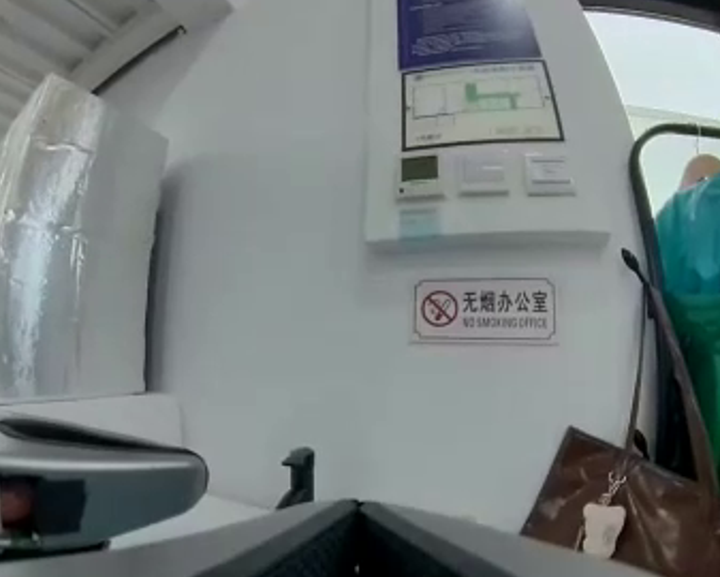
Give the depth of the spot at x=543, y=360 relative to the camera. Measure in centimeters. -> Approximately 47.6 centimeters.
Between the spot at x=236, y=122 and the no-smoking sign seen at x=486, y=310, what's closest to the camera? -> The closer one is the no-smoking sign seen at x=486, y=310.
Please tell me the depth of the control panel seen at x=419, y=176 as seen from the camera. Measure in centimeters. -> That's 56.8 centimeters.
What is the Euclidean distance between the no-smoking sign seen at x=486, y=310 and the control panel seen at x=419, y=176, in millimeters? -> Best guess: 262 millimeters.
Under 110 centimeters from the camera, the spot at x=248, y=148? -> yes
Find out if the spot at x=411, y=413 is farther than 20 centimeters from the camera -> yes
